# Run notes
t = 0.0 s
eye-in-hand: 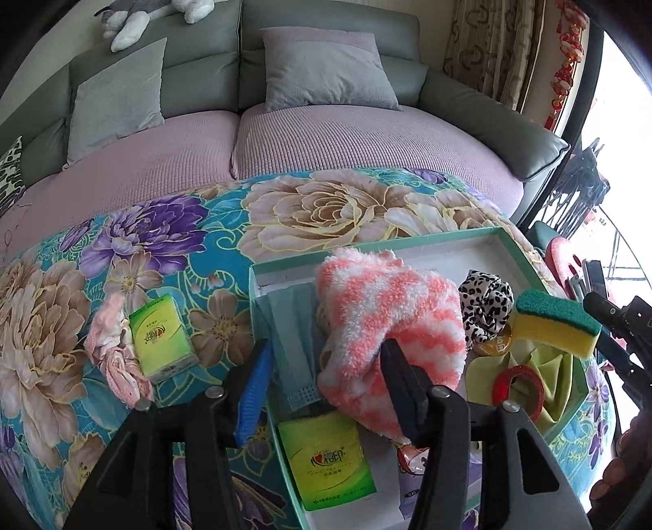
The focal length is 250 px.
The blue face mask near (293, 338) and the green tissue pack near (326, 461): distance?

The distance is about 3.2 in.

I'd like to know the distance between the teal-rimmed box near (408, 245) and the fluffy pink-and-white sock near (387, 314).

~5.2 in

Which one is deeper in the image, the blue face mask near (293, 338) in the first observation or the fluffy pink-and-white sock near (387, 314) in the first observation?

Farther: the blue face mask

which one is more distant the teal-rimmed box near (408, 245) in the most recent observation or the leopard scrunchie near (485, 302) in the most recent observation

The teal-rimmed box sits farther back.

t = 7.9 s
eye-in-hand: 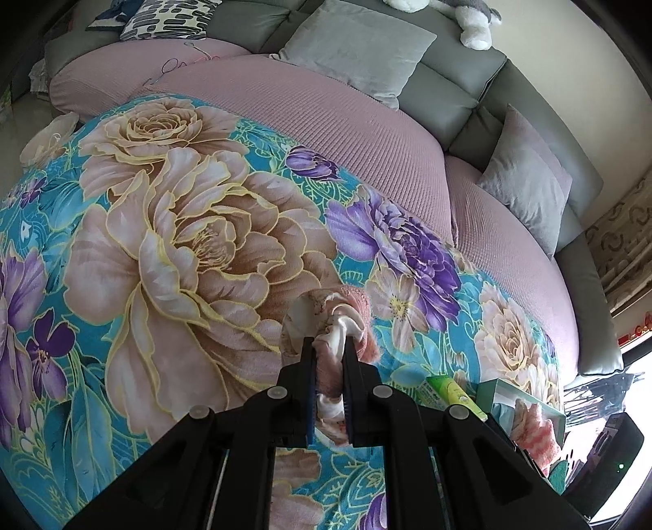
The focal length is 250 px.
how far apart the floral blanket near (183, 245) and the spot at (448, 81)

Around 37.3 in.

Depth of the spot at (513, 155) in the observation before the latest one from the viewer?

Maybe 20.8 in.

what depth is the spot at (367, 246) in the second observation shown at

Its depth is about 10.6 in.

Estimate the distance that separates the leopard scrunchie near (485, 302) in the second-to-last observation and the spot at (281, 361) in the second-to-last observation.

Around 6.3 in, point to point.

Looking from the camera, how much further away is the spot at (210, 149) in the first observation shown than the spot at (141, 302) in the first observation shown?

My estimate is 8.9 in.

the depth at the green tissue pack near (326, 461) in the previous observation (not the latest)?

Its depth is about 4.7 in.

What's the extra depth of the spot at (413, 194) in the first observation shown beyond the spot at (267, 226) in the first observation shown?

It's 2.4 in farther away.

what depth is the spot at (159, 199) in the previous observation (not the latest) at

Its depth is about 11.7 in.

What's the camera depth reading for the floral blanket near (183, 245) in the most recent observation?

That's 7.3 in.

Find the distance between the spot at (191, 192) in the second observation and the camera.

The spot at (191, 192) in the second observation sits about 8.2 in away.

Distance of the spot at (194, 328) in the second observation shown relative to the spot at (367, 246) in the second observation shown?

roughly 7.5 in

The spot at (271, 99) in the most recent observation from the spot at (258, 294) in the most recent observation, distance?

14.9 in

